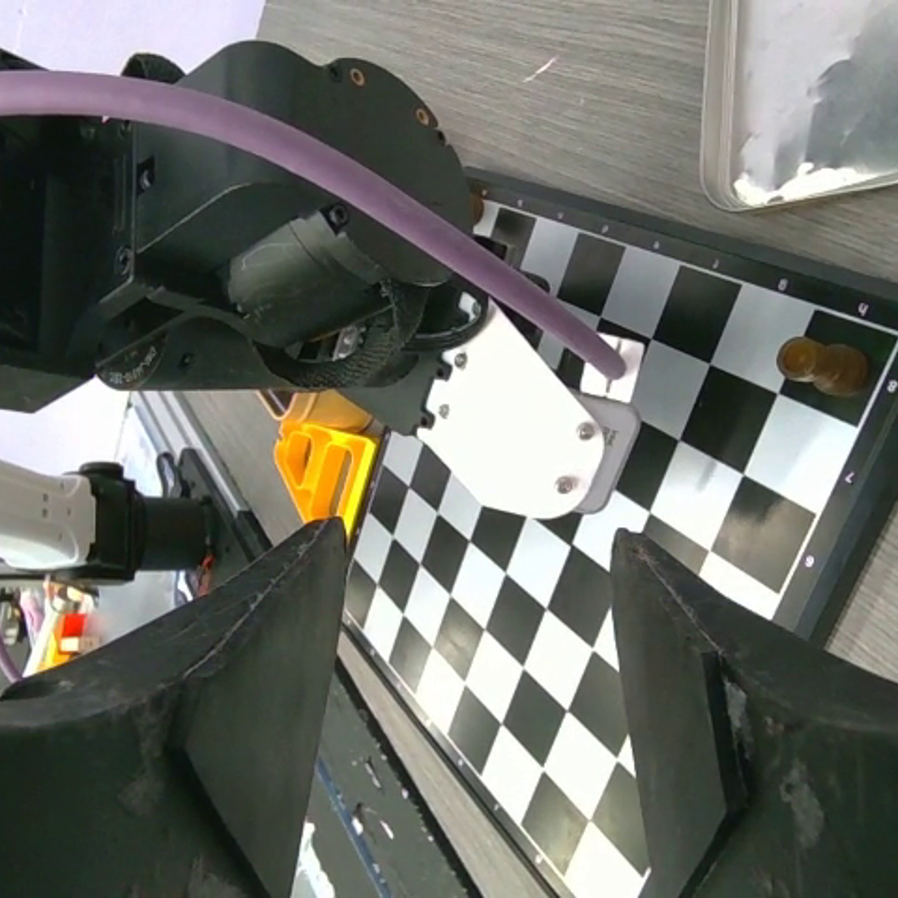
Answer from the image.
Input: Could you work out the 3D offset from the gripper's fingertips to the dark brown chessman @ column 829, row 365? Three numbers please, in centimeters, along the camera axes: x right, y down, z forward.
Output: (10.9, -4.3, 10.2)
